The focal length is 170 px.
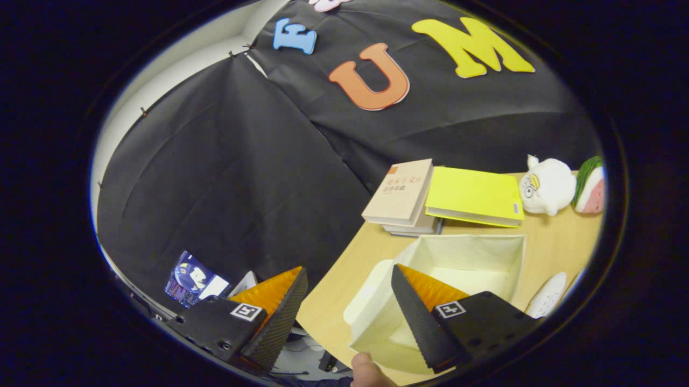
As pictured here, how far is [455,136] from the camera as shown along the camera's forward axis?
54.3 cm

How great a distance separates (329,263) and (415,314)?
1.030m

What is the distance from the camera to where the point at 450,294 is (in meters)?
0.079

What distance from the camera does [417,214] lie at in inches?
17.27

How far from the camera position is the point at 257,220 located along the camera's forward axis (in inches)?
31.03

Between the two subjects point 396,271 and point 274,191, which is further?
point 274,191

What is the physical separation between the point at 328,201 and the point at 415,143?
22.16 inches

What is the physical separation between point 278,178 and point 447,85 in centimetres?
88.0

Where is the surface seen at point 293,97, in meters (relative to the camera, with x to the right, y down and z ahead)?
(-0.290, -0.601, 0.717)

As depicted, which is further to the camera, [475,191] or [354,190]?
[354,190]

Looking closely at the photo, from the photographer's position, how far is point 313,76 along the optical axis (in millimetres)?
599

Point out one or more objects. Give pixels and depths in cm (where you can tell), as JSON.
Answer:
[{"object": "wooden table", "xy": [555, 248]}, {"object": "white plush toy", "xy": [546, 185]}, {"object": "watermelon-slice toy", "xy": [590, 185]}, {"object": "storage box", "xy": [469, 263], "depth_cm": 27.7}, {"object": "beige book", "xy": [401, 191]}, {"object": "yellow book", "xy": [473, 195], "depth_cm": 36.3}]

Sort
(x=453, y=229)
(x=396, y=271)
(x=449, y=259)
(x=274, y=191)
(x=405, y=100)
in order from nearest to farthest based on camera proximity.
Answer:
(x=396, y=271)
(x=449, y=259)
(x=453, y=229)
(x=405, y=100)
(x=274, y=191)

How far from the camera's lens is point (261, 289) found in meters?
0.090

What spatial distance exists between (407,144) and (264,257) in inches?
38.33

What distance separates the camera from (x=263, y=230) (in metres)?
0.812

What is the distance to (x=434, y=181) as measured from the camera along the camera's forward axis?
0.439 metres

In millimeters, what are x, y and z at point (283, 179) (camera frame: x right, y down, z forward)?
(-328, -103, 821)
